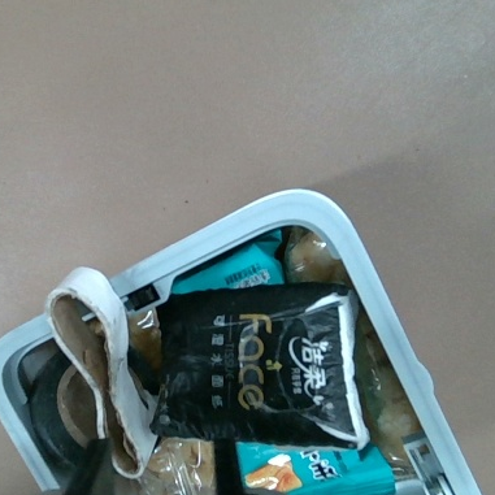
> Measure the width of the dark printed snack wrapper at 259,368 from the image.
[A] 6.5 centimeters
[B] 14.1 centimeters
[A]
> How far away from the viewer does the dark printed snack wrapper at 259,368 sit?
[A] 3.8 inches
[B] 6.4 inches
[B]
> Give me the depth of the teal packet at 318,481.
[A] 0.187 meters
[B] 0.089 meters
[A]
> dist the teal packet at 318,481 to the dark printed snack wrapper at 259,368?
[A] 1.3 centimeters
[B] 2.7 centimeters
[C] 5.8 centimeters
[C]
